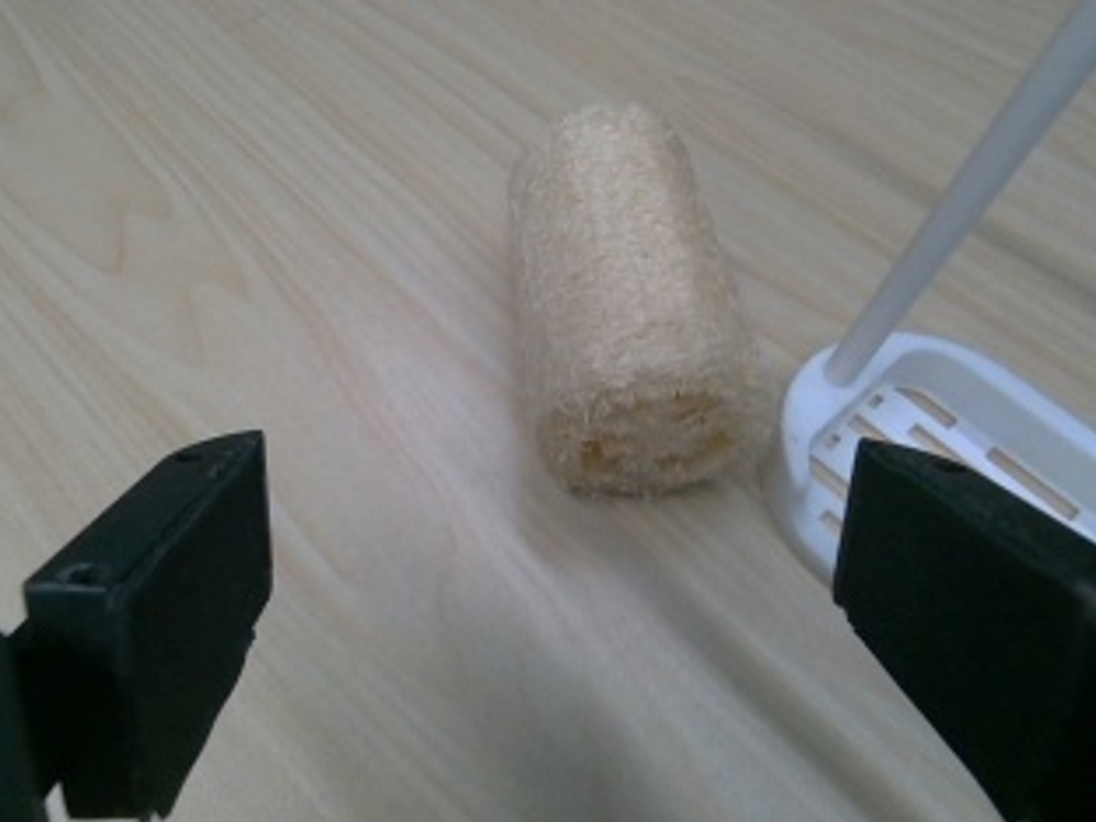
Would the beige loofah roll make it through a 7 centimeters-wide passage? Yes or no? Answer: yes
Can you estimate how long the beige loofah roll is? Answer: 8.9 centimeters
